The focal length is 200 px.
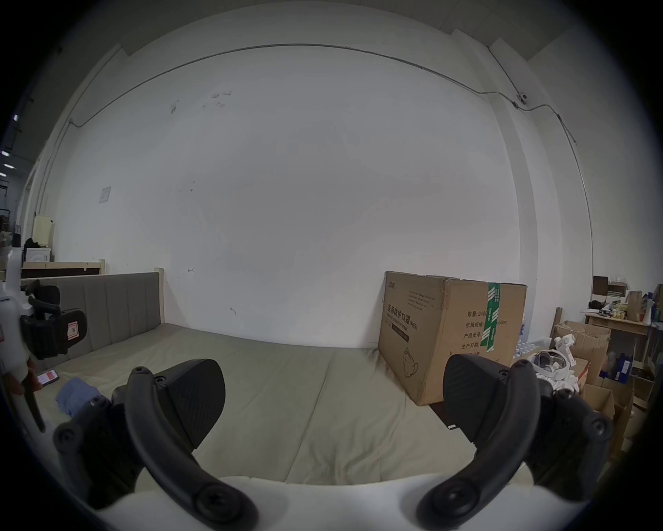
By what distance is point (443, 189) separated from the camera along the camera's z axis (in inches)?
47.13

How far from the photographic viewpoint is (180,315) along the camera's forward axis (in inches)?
42.44

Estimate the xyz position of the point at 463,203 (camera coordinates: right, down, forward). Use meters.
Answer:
(0.988, -0.469, 1.208)

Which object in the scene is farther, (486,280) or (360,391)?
(486,280)

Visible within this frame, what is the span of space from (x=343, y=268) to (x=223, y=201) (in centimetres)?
87.9

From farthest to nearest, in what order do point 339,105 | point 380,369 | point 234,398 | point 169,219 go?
point 339,105 > point 169,219 > point 380,369 > point 234,398

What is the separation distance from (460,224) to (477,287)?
83.8cm

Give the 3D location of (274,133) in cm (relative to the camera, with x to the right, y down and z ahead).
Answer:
(-38.6, -90.7, 111.8)

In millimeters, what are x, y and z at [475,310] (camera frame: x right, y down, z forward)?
(527, 164, 579)

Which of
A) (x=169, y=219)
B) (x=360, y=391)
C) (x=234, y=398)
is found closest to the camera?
(x=234, y=398)

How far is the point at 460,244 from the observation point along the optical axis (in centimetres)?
121.3

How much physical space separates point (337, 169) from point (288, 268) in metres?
0.687

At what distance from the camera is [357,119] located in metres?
1.159

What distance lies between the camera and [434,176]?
1192 mm

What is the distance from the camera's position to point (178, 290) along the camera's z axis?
107.8 cm

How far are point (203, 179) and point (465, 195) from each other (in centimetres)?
190.2

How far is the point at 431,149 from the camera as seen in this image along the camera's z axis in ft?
3.900

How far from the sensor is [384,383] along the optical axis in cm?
74.8

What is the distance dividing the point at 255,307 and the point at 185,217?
0.786 meters

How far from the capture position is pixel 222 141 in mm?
1085

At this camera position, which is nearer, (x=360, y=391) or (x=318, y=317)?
(x=360, y=391)

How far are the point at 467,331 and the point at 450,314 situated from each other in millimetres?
117

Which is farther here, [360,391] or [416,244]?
[416,244]
